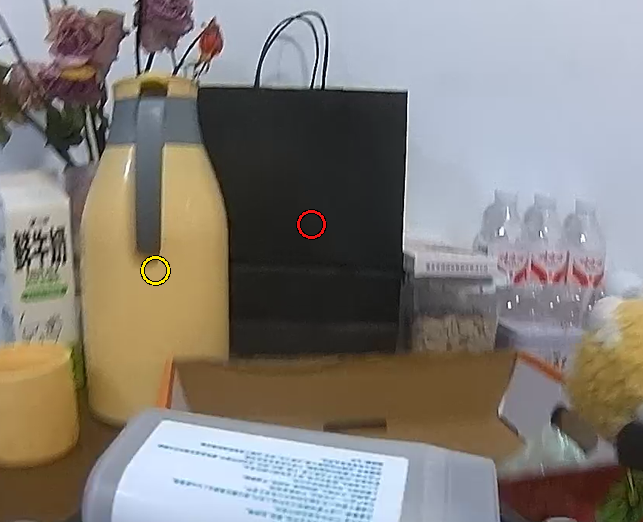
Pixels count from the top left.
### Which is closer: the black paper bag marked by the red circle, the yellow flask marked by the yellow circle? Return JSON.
{"result": "yellow flask"}

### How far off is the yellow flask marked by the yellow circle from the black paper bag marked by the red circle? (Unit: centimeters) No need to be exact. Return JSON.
{"result_cm": 21}

